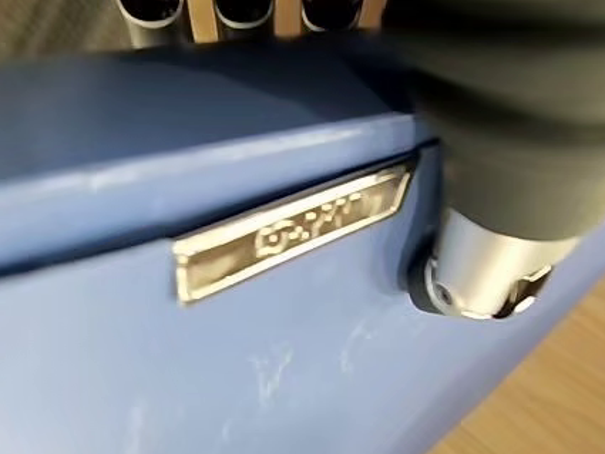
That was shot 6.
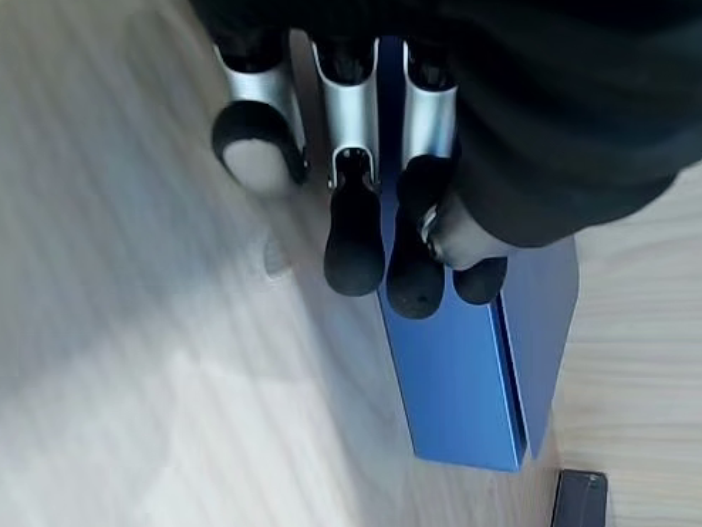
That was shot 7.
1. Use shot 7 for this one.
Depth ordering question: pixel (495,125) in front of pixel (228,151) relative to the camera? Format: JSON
{"answer": true}
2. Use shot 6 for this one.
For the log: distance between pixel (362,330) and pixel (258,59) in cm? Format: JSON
{"answer_cm": 7}
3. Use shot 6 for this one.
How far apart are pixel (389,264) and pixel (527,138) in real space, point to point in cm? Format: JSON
{"answer_cm": 4}
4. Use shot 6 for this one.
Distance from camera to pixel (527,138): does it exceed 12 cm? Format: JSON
{"answer": false}
